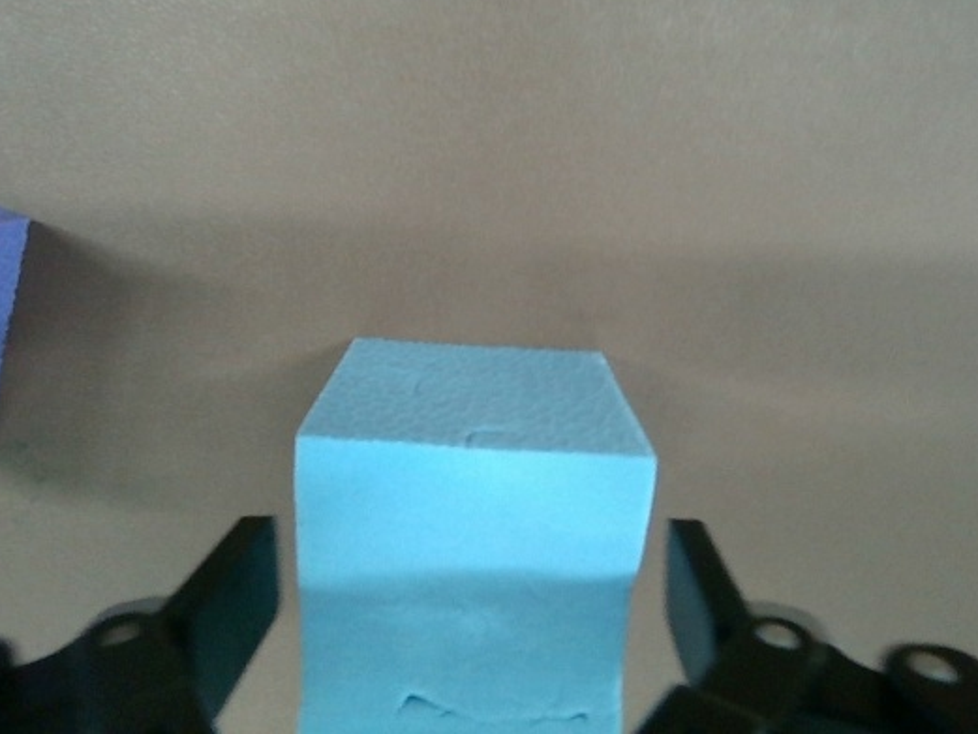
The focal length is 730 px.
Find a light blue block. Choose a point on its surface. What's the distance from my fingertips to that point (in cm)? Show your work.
Where the fingertips would meet: at (470, 566), depth ≈ 16.4 cm
Light blue block: at (475, 481), depth ≈ 11.6 cm
Ahead = object depth - fingertip depth = 11.6 - 16.4 = -4.8 cm
Right of the fingertips ≈ 0.4 cm
Down from the fingertips ≈ -3.2 cm
Total distance = sqrt(ahead^2 + right^2 + down^2) = sqrt((-4.8)^2 + 0.4^2 + (-3.2)^2) = 5.8 cm
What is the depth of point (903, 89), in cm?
16.5
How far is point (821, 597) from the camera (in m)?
0.19
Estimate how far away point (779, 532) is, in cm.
18.7
